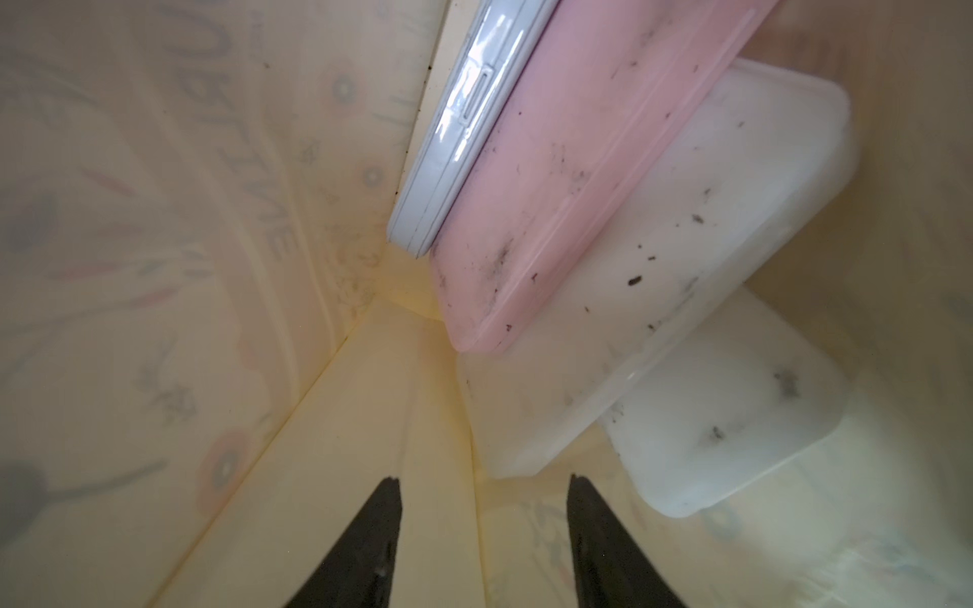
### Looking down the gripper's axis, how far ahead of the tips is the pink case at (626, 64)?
Looks like 9cm.

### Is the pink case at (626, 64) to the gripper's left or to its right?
For the pink case at (626, 64), it's right.

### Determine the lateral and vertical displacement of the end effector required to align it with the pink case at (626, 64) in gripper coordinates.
It's 5cm right and 10cm up in the gripper's frame.

